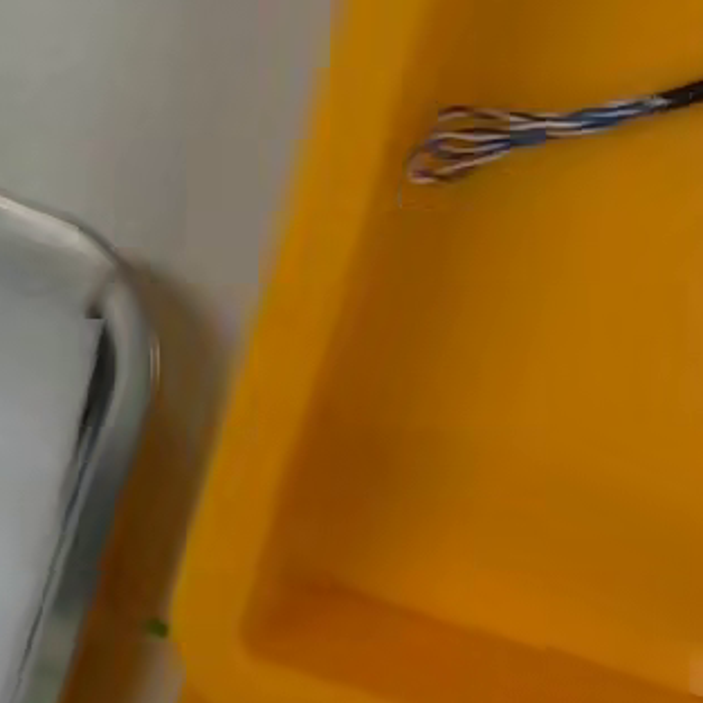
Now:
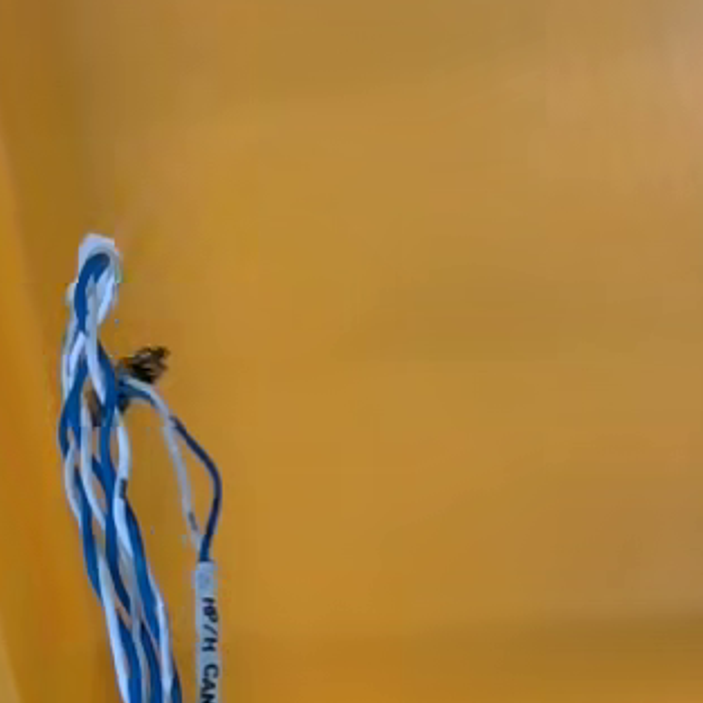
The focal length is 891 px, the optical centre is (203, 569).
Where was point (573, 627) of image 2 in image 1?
out of view
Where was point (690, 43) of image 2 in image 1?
out of view
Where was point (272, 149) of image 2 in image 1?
out of view
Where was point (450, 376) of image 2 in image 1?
out of view
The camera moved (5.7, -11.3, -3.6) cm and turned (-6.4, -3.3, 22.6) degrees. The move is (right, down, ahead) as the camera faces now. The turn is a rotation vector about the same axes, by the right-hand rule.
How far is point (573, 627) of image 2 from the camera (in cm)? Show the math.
In image 1: out of view, so can't triangulate
Depth by eye ≈ 26.1 cm
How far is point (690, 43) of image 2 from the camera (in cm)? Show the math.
In image 1: out of view, so can't triangulate
Depth by eye ≈ 19.9 cm
